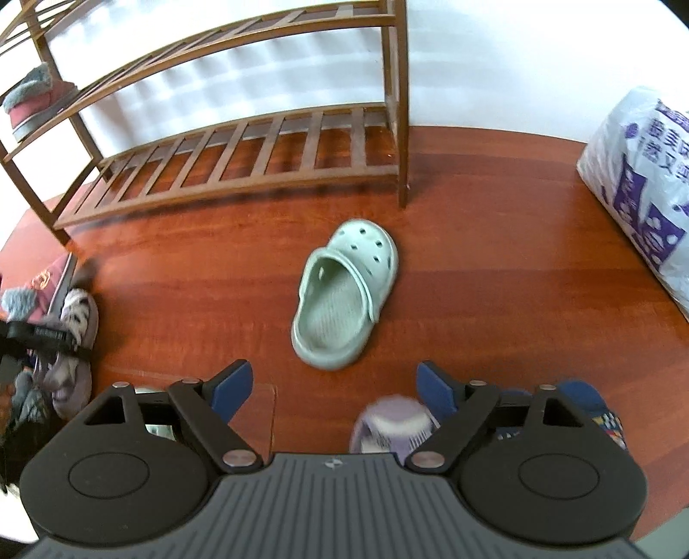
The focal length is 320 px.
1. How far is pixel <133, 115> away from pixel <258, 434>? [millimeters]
659 mm.
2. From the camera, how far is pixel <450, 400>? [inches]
3.6 in.
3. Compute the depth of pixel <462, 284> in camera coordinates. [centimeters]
34.4 cm.
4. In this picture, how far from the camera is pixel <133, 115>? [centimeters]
51.1 cm.
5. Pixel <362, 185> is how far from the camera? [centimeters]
45.7 cm.
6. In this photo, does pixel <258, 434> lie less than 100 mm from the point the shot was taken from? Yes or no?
No.
